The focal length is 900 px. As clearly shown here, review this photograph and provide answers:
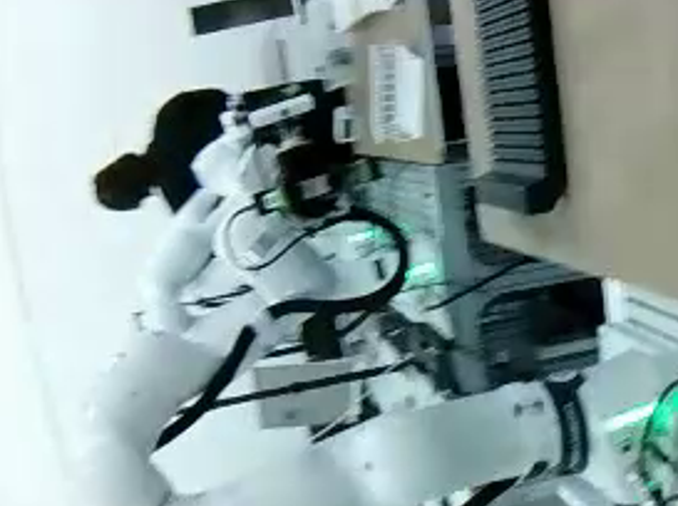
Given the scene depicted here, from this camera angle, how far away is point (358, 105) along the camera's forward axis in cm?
275.2

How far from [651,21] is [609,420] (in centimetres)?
53.1

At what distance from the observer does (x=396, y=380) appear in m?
2.761

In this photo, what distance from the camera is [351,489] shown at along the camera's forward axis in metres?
1.005

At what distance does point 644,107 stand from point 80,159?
4905 millimetres

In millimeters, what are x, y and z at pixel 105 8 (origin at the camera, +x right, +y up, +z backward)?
(-1423, 1447, -5096)

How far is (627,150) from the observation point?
74.4 cm

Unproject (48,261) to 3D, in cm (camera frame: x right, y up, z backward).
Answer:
(-178.2, -3.7, -527.1)

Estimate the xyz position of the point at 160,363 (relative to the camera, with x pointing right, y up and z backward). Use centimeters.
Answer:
(-22.7, -13.5, -110.5)

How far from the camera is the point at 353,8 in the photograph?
243.6 centimetres

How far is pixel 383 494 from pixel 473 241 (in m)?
1.259

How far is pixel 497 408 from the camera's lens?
3.383ft

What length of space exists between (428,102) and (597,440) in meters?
1.151

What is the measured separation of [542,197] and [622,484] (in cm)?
40.1

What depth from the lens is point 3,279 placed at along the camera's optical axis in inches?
204.85

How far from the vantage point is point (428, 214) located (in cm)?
219.9

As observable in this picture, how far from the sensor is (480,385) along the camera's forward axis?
7.094ft

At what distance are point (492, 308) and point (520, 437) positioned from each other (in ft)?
5.245
